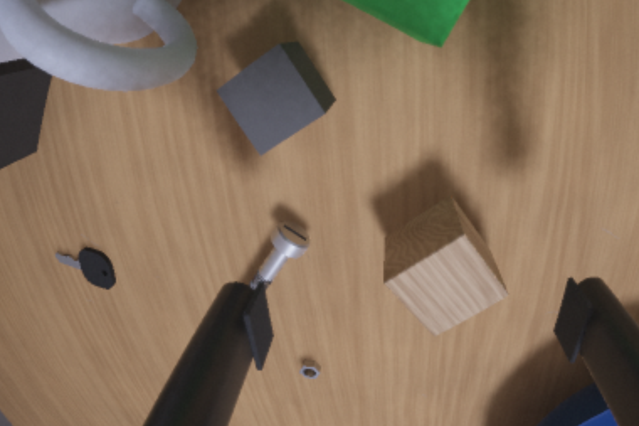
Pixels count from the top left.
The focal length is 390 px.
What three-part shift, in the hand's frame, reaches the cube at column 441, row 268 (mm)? right 9 / up 0 / forward 24
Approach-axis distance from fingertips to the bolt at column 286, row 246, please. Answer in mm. 42
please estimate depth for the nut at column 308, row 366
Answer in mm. 182
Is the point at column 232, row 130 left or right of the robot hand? left
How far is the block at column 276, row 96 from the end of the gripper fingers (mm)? 76
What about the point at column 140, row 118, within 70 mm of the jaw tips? nope
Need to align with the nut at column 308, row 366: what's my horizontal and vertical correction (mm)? left 48 / down 81
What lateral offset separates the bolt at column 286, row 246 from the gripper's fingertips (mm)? left 47
